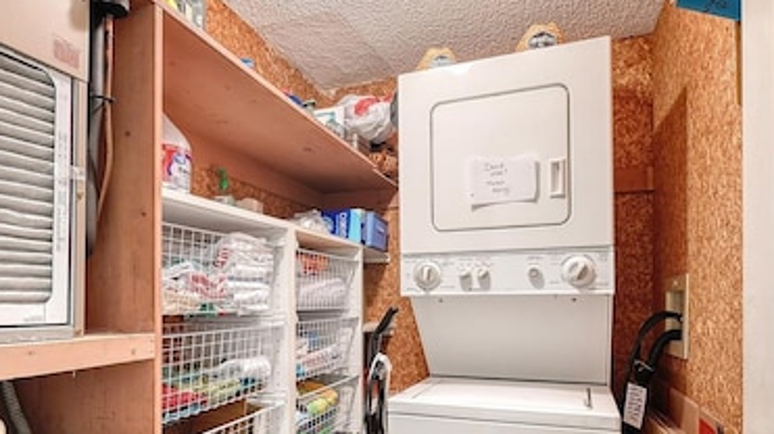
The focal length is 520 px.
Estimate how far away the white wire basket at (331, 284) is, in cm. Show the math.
Opposite edges: (295, 280), (358, 280)
Real span ≈ 25.1 cm
Span in the image = 358 - 295 = 63 px
Depth = focal length × real span / span in the image = 520 × 25.1 / 63 = 207.2 cm
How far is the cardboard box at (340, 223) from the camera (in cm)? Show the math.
Opposite edges: (321, 217), (365, 217)
Real span ≈ 18.7 cm
Span in the image = 365 - 321 = 44 px
Depth = focal length × real span / span in the image = 520 × 18.7 / 44 = 221.0 cm
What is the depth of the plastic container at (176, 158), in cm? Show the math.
Opposite edges: (170, 119), (170, 189)
Real span ≈ 16.8 cm
Span in the image = 189 - 119 = 70 px
Depth = focal length × real span / span in the image = 520 × 16.8 / 70 = 124.8 cm
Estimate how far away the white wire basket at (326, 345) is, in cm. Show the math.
Opposite edges: (296, 340), (354, 340)
Real span ≈ 23.9 cm
Span in the image = 354 - 296 = 58 px
Depth = focal length × real span / span in the image = 520 × 23.9 / 58 = 214.3 cm
